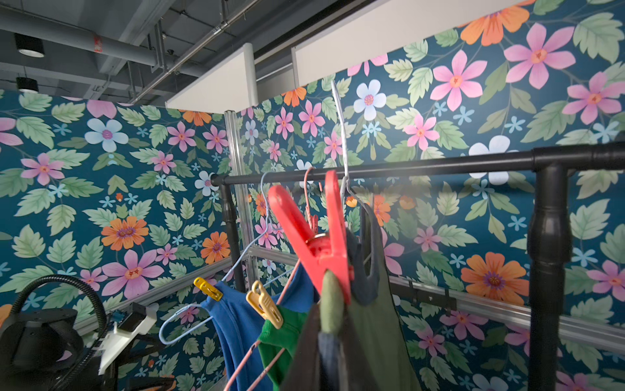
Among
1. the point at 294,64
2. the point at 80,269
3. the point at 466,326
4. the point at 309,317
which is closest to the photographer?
the point at 309,317

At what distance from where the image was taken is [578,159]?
0.633 feet

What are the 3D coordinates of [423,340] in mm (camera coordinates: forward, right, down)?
(578, 263, 370)

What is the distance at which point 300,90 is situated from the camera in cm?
66.5

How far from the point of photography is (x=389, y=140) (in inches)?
21.27

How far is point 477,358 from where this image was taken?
50.7 centimetres

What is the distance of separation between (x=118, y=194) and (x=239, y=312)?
0.537m

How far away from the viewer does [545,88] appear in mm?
371

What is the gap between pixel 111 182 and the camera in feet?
2.021

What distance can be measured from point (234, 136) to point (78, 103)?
0.420 metres

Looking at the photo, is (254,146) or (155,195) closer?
(155,195)

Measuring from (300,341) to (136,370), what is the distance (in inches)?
36.69

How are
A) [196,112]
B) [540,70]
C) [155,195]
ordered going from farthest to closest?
1. [196,112]
2. [155,195]
3. [540,70]

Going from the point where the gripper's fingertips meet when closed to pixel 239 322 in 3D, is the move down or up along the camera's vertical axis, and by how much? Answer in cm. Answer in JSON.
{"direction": "down", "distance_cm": 16.9}

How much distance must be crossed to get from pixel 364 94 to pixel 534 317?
492 millimetres

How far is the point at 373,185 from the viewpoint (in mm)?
588

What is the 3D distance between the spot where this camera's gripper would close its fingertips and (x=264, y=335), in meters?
0.212

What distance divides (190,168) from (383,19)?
79.7cm

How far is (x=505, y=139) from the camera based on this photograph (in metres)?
0.414

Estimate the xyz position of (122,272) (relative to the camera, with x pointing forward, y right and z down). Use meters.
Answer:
(0.632, -0.581, 0.222)

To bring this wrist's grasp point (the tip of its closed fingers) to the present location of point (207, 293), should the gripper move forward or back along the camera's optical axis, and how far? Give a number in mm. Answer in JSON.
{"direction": "forward", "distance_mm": 246}

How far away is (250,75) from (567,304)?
1.093 m

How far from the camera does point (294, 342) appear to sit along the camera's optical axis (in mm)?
295

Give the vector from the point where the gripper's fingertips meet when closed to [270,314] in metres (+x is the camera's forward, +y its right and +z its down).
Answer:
(0.166, -0.063, 0.088)

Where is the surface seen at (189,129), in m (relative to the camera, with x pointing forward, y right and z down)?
(0.776, -0.474, -0.201)

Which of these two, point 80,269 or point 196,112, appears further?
point 196,112

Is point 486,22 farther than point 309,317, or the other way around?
point 486,22
